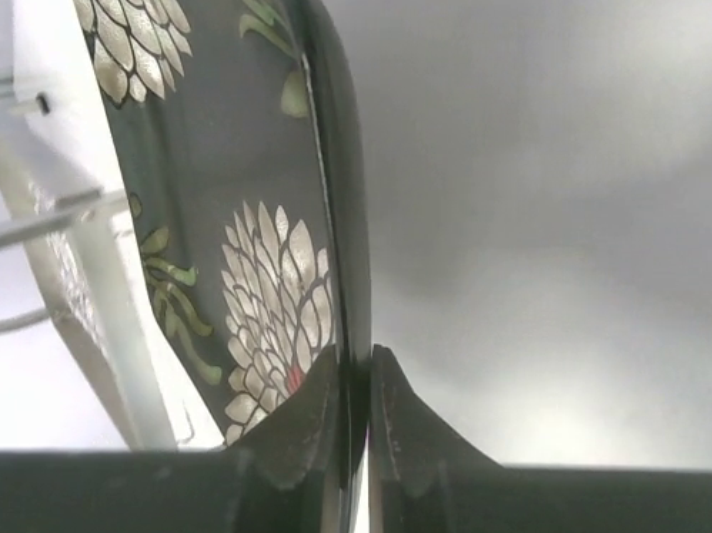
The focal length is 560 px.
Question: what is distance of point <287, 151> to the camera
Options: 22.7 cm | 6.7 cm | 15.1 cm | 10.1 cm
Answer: 15.1 cm

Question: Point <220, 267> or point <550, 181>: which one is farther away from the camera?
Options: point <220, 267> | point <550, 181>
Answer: point <220, 267>

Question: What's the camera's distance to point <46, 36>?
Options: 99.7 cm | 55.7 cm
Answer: 55.7 cm

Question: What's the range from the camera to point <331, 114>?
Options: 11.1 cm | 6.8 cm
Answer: 11.1 cm

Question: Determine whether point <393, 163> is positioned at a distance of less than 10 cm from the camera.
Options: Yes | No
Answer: No

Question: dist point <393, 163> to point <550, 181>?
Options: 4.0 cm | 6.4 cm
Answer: 6.4 cm

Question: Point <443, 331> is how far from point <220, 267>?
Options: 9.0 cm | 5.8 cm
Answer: 9.0 cm

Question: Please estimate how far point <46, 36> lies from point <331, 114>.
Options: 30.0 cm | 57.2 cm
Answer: 57.2 cm

